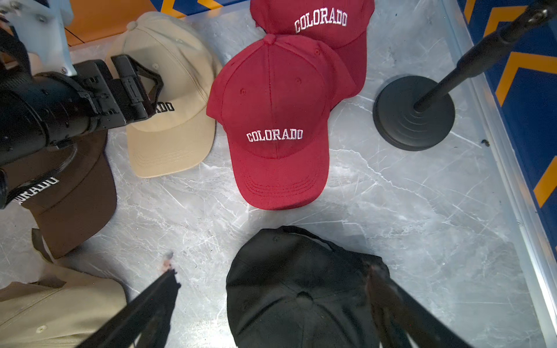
sideways + vertical offset from gripper axis to the black stand at 412,111
Use inches. Number only. Positive means right and up.
+8.4, +1.2
How deep is the black stand at 412,111 relative to the fingertips, in the gripper's pointing direction, in inches? Number only.
9.6
